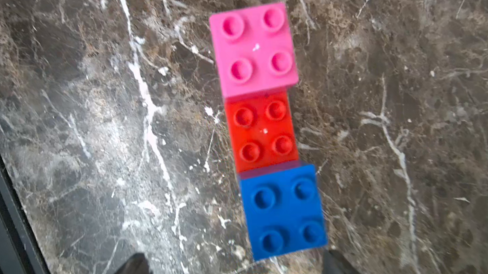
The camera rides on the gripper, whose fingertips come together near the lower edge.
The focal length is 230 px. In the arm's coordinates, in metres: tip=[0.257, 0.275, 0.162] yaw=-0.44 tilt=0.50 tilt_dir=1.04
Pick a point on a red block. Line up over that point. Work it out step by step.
Red block: pixel (266, 129)
Spot straight below the gripper: (229, 191)
Error right in the picture ~ 0.016 m
Error up in the picture ~ 0.054 m
Picture right, in the arm's axes = (cos(yaw), sin(yaw)) = (cos(-0.44), sin(-0.44)) = (0.905, -0.426)
Picture up, in the arm's axes = (-sin(yaw), cos(yaw)) = (0.426, 0.905)
Move = error right * picture right + error up * picture up = 0.016 * (0.905, -0.426) + 0.054 * (0.426, 0.905) = (0.037, 0.042) m
Target = tip + move = (0.257, 0.275) + (0.037, 0.042) = (0.294, 0.317) m
Length of the move = sqrt(0.037**2 + 0.042**2) = 0.056 m
Already lined up (within 0.02 m)? 0.056 >= 0.02, so no
